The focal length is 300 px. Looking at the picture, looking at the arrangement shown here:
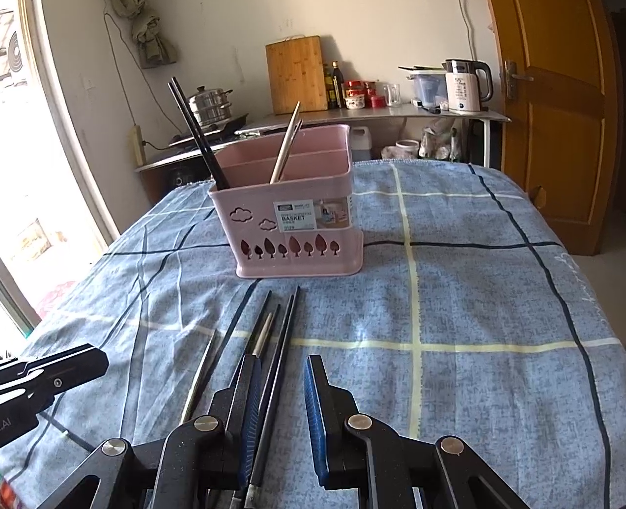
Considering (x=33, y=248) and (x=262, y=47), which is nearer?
(x=262, y=47)

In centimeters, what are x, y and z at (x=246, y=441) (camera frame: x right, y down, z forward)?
(-1.7, 5.1, 6.9)

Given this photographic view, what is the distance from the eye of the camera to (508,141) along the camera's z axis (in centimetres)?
112.0

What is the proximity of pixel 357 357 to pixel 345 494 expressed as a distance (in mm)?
109

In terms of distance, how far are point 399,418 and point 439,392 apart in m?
0.036

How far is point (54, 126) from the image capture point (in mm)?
959

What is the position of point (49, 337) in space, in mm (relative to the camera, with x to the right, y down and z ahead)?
(-377, 109, 301)

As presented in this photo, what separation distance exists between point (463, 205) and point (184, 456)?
0.458 meters

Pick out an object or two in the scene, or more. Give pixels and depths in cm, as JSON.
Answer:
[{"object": "pink utensil basket", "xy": [297, 220], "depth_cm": 29.9}]

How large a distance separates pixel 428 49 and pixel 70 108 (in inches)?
71.16

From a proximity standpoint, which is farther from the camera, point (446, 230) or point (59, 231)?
point (59, 231)

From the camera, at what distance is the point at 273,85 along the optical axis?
1.493 m

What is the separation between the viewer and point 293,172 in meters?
0.315

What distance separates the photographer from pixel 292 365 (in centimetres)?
23.1

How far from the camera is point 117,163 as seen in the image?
1.301 meters

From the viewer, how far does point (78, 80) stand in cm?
96.9

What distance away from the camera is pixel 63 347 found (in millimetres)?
282

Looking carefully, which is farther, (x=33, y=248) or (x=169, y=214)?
(x=33, y=248)
